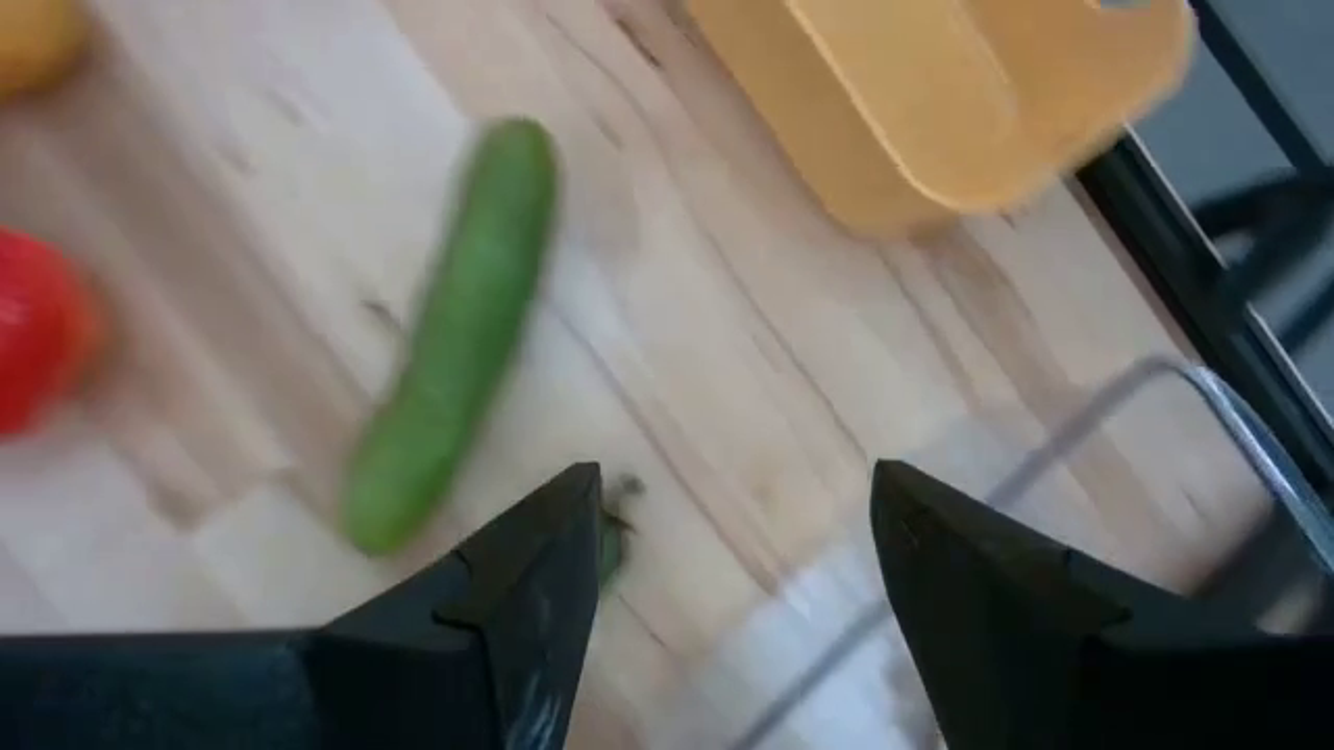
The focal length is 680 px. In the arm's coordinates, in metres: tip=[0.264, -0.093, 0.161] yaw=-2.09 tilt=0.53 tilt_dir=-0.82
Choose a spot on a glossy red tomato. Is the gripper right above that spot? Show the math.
Glossy red tomato: pixel (48, 315)
Going straight down, the gripper lands at: (632, 486)
Offset right in the image ≈ -0.178 m
Offset up in the image ≈ 0.050 m
Image right, in the arm's axes = (cos(yaw), sin(yaw)) = (cos(-2.09), sin(-2.09)) = (-0.496, -0.868)
Image up, in the arm's axes = (-sin(yaw), cos(yaw)) = (0.868, -0.496)
Move = offset right × image right + offset up × image up = -0.178 × (-0.496, -0.868) + 0.050 × (0.868, -0.496) = (0.132, 0.130) m
New position = tip + move = (0.264, -0.093) + (0.132, 0.130) = (0.396, 0.037) m
Distance to move = √(0.132² + 0.130²) = 0.185 m
Lined up (within 0.02 m)? 0.185 ≥ 0.02, so no
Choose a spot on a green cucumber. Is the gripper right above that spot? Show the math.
Green cucumber: pixel (424, 426)
Going straight down, the gripper lands at: (632, 486)
Offset right in the image ≈ -0.074 m
Offset up in the image ≈ 0.020 m
Image right, in the arm's axes = (cos(yaw), sin(yaw)) = (cos(-2.09), sin(-2.09)) = (-0.496, -0.868)
Image up, in the arm's axes = (-sin(yaw), cos(yaw)) = (0.868, -0.496)
Move = offset right × image right + offset up × image up = -0.074 × (-0.496, -0.868) + 0.020 × (0.868, -0.496) = (0.054, 0.054) m
New position = tip + move = (0.264, -0.093) + (0.054, 0.054) = (0.318, -0.039) m
Distance to move = √(0.054² + 0.054²) = 0.076 m
Lined up (within 0.02 m)? 0.076 ≥ 0.02, so no
